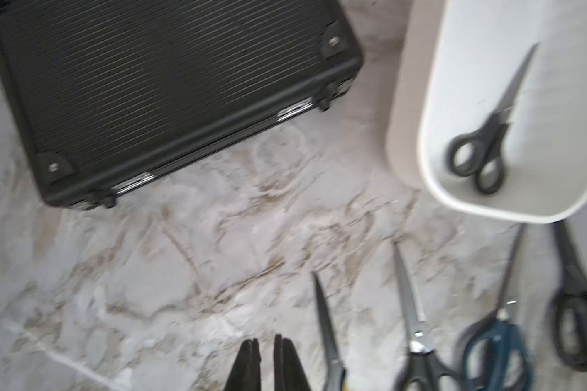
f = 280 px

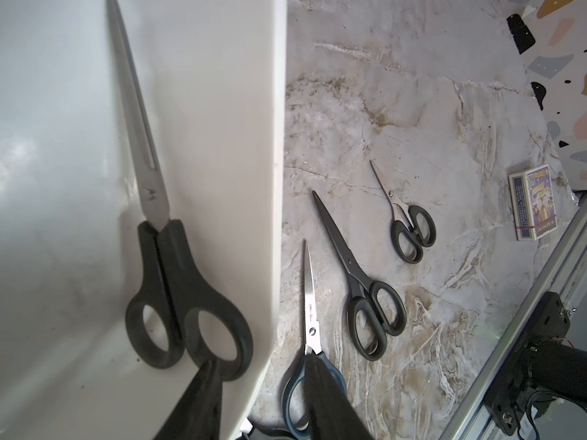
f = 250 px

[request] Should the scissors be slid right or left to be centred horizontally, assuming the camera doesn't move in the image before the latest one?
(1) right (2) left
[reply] (2)
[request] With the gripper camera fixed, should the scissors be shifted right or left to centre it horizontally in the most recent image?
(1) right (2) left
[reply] (1)
